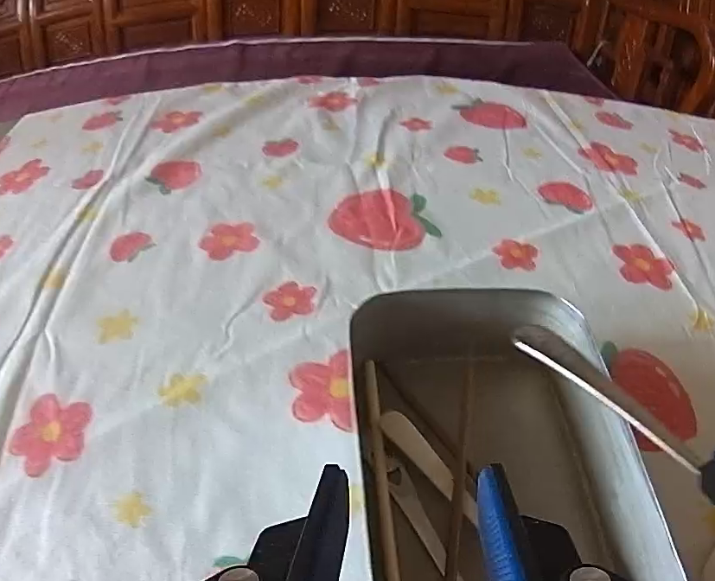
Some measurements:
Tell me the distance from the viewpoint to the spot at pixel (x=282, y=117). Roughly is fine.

54 centimeters

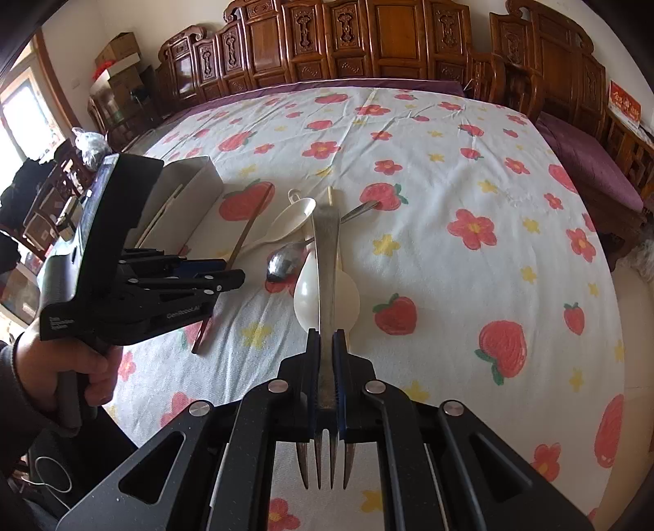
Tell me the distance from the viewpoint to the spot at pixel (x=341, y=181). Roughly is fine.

29 centimeters

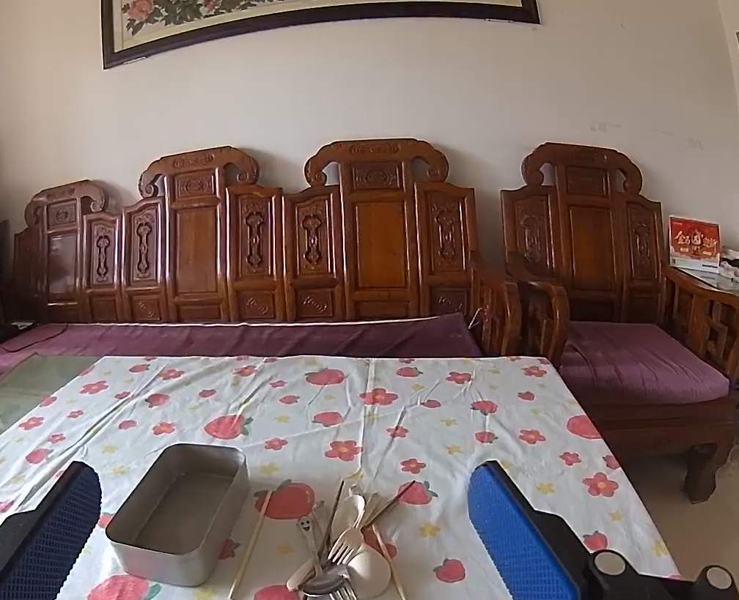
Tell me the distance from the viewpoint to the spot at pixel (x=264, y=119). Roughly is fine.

162 centimeters

